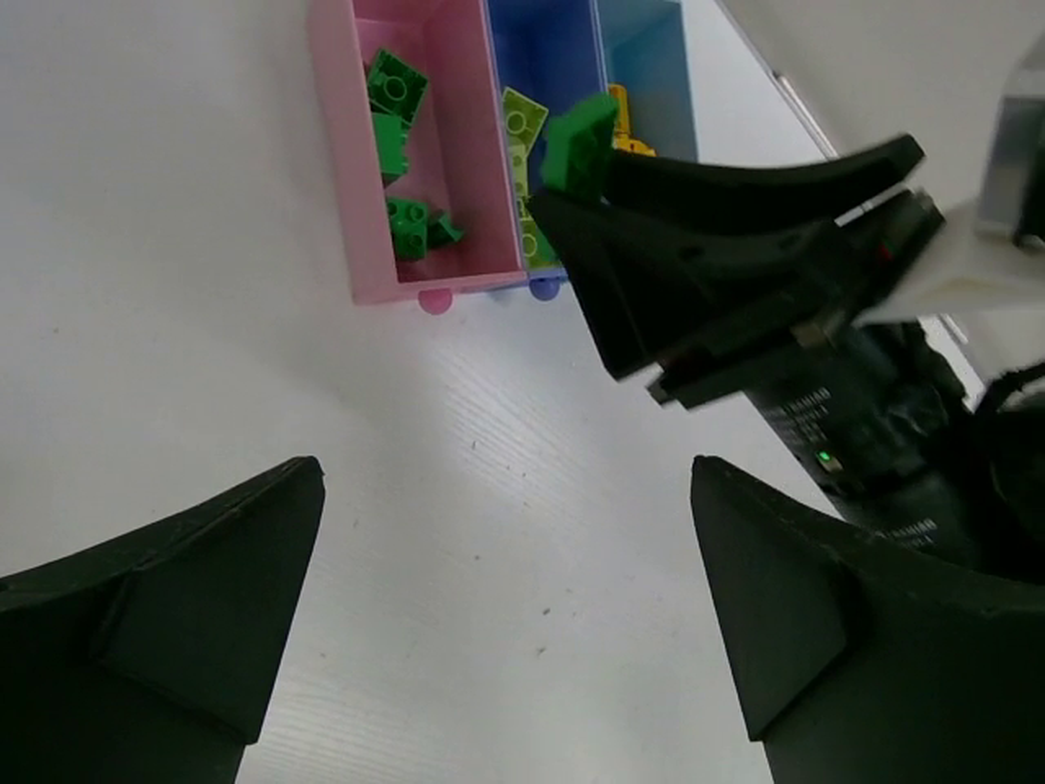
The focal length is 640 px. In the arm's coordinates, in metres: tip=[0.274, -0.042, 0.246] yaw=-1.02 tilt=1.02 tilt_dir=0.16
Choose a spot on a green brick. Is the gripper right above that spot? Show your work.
Green brick: at (397, 89)
Going straight down, the gripper lands at: (287, 439)
Offset right in the image ≈ 0.053 m
Offset up in the image ≈ 0.197 m
Image right, in the arm's axes = (cos(yaw), sin(yaw)) = (cos(-1.02), sin(-1.02)) = (0.523, -0.852)
Image up, in the arm's axes = (-sin(yaw), cos(yaw)) = (0.852, 0.523)
Move = offset right × image right + offset up × image up = 0.053 × (0.523, -0.852) + 0.197 × (0.852, 0.523) = (0.196, 0.058) m
Target = tip + move = (0.274, -0.042) + (0.196, 0.058) = (0.470, 0.016) m
Length of the move = √(0.196² + 0.058²) = 0.204 m
Lined up (within 0.02 m)? 0.204 ≥ 0.02, so no
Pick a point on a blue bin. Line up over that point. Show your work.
Blue bin: at (644, 31)
Going straight down, the gripper lands at: (287, 439)
Offset right in the image ≈ 0.221 m
Offset up in the image ≈ 0.272 m
Image right, in the arm's axes = (cos(yaw), sin(yaw)) = (cos(-1.02), sin(-1.02)) = (0.523, -0.852)
Image up, in the arm's axes = (-sin(yaw), cos(yaw)) = (0.852, 0.523)
Move = offset right × image right + offset up × image up = 0.221 × (0.523, -0.852) + 0.272 × (0.852, 0.523) = (0.347, -0.046) m
Target = tip + move = (0.274, -0.042) + (0.347, -0.046) = (0.621, -0.088) m
Length of the move = √(0.347² + (-0.046)²) = 0.350 m
Lined up to begin with (within 0.02 m)? 0.350 ≥ 0.02, so no
